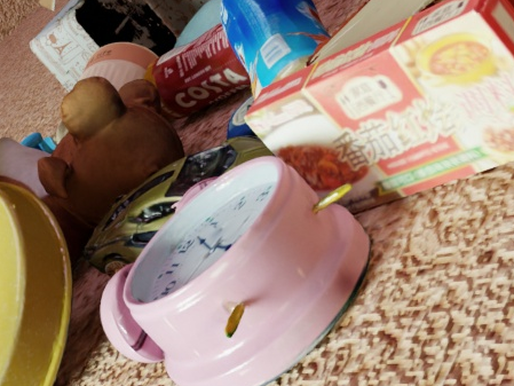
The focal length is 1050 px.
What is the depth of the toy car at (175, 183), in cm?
68.1
